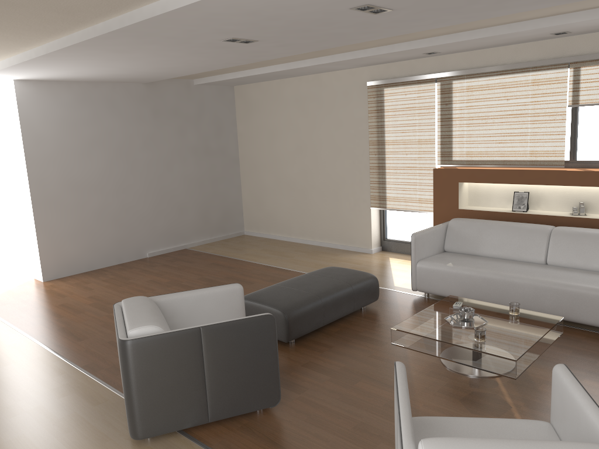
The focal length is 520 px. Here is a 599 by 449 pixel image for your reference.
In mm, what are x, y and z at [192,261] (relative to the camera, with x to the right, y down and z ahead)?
(-1516, 516, 7327)

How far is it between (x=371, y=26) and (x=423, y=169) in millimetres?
2728

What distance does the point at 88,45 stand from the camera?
421cm

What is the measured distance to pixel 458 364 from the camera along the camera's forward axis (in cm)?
377

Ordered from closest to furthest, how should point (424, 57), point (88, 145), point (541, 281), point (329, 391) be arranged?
1. point (329, 391)
2. point (541, 281)
3. point (424, 57)
4. point (88, 145)

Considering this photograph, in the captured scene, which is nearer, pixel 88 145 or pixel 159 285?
pixel 159 285

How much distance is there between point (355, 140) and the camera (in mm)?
7082

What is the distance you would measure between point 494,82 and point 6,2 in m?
4.65

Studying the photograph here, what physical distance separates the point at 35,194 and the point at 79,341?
271 cm

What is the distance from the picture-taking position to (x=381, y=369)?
378 centimetres

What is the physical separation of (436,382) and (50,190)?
5.34m

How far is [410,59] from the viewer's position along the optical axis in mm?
6315

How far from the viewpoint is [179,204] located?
8026 mm

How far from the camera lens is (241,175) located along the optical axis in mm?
8851

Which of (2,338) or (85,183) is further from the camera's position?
(85,183)

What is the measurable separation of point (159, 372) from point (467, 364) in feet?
6.37

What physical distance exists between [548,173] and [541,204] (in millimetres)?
473

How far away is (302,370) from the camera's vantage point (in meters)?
3.83

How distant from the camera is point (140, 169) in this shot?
7.49 metres

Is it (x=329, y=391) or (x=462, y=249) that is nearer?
(x=329, y=391)

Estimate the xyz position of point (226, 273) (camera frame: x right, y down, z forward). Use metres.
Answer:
(-0.93, 0.62, 6.59)

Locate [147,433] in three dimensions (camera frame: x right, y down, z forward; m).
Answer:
(-0.87, 1.20, 2.97)

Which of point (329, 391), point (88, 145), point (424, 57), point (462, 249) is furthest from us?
point (88, 145)
